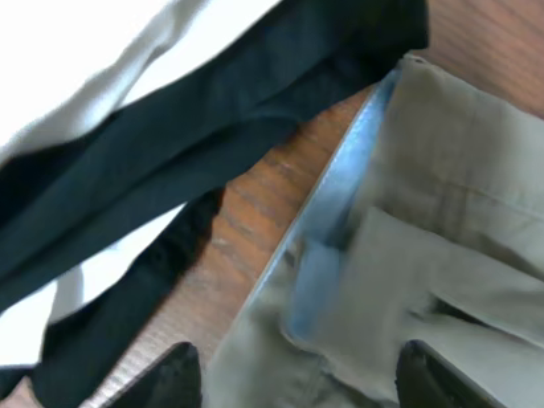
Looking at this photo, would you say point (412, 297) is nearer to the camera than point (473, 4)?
yes
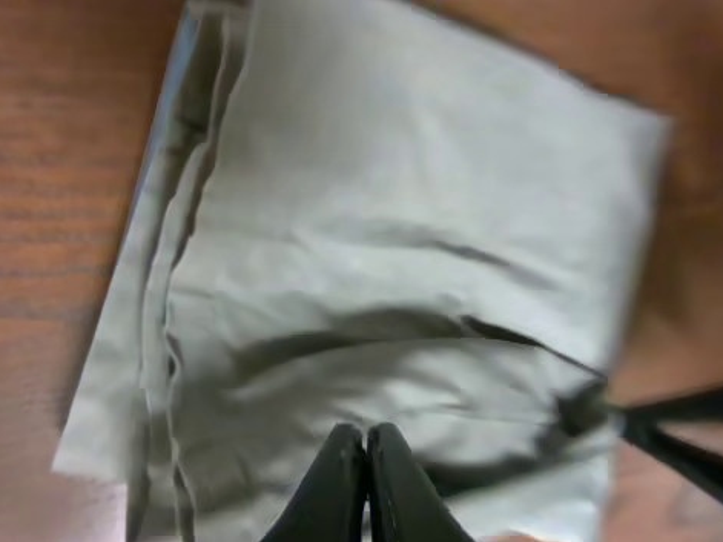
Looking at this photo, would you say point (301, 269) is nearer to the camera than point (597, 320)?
yes
